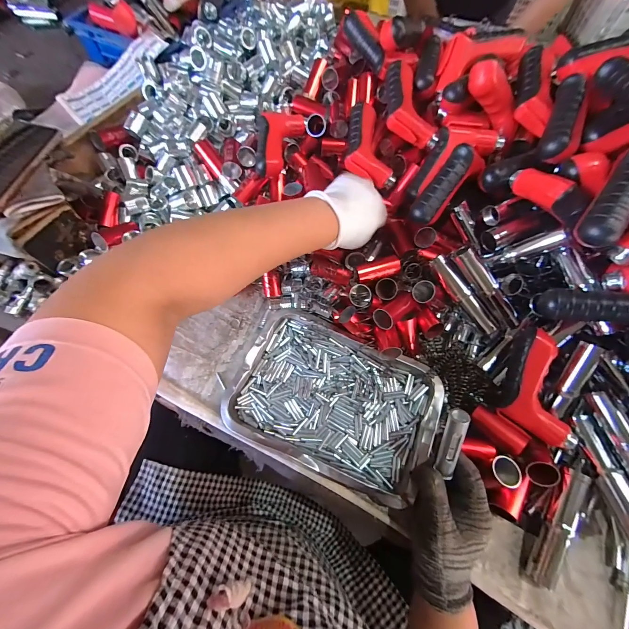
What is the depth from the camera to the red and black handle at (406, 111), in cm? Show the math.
Edges: (390, 64), (424, 148)
Physical size across the line of sight: about 13.9 cm
Size in pixels = sqrt((424 - 390)^2 + (148 - 64)^2) = 91 px
Focal length: about 290 px
Depth = focal length * physical size / size in pixels = 290 * 13.9 / 91 = 44.3 cm
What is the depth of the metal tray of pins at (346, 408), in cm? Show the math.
Edges: (243, 363), (432, 447)
Physical size across the line of sight: about 27.2 cm
Size in pixels = sqrt((432 - 243)^2 + (447 - 363)^2) = 207 px
Depth = focal length * physical size / size in pixels = 290 * 27.2 / 207 = 38.1 cm
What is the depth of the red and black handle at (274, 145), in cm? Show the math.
Edges: (272, 111), (272, 178)
Physical size across the line of sight: about 10.4 cm
Size in pixels = 178 - 111 = 67 px
Depth = focal length * physical size / size in pixels = 290 * 10.4 / 67 = 45.0 cm
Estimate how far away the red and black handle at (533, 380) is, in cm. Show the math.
Edges: (552, 338), (512, 422)
Physical size across the line of sight: about 10.9 cm
Size in pixels = sqrt((552 - 512)^2 + (422 - 338)^2) = 93 px
Depth = focal length * physical size / size in pixels = 290 * 10.9 / 93 = 34.0 cm
